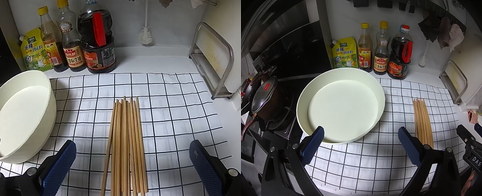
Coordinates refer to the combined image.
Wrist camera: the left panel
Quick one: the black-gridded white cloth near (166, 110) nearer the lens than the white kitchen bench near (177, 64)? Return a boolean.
true
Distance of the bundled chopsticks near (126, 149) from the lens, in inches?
11.1 inches, roughly.
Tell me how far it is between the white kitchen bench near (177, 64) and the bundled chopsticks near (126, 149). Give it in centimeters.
About 34.8 centimeters.
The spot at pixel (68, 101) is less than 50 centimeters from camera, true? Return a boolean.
true
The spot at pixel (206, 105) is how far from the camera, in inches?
Approximately 12.6 inches.
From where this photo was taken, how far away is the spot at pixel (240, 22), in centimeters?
The depth is 20.4 centimeters.
